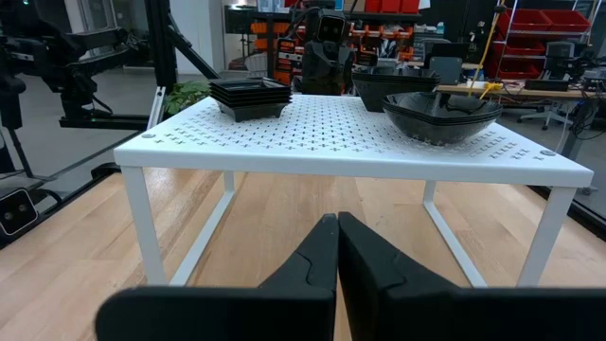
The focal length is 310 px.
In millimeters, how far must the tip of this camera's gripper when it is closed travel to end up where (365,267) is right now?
42

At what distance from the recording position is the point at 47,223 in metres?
0.388

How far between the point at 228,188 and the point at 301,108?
19.0 cm

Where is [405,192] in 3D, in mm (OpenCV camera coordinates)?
(166, 34, 495)

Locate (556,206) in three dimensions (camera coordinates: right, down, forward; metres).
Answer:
(0.190, 0.026, 0.227)

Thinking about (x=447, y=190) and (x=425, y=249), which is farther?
(x=447, y=190)

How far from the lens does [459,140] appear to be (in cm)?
25.9

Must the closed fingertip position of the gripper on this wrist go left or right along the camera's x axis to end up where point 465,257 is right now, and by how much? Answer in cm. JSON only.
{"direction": "right", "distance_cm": 18.0}

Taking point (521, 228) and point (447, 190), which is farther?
point (447, 190)

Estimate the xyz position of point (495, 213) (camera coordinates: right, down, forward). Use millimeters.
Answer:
(283, 61, 447)

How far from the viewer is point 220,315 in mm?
34

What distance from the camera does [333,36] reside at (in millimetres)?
545

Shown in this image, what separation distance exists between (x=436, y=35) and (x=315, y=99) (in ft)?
8.196

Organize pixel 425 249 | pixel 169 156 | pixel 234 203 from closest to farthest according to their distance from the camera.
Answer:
1. pixel 169 156
2. pixel 425 249
3. pixel 234 203

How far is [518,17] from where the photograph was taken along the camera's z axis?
2.970 m

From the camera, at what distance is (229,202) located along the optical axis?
0.451 metres

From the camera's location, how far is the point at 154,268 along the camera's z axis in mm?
268

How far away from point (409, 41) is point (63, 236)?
227.5 cm

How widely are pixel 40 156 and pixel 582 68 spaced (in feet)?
14.625

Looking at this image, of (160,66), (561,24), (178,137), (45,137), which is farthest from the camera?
(561,24)

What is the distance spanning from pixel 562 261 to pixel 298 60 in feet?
1.559

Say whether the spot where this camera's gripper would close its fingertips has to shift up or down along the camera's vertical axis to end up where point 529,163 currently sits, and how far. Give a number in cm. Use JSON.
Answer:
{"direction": "up", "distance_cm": 2.5}

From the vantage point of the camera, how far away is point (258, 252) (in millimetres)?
358

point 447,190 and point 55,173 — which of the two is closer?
point 447,190

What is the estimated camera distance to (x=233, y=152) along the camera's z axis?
22.3 centimetres

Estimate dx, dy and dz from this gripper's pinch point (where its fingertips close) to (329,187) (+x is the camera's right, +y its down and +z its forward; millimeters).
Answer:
(34, 7, 396)

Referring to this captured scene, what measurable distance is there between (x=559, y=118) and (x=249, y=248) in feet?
12.475
